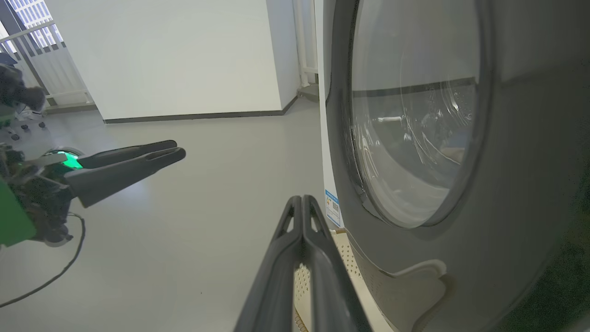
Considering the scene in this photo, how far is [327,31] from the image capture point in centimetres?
39.7

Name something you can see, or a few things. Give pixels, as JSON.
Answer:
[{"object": "door", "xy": [484, 231]}, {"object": "white wall", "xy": [174, 55]}]
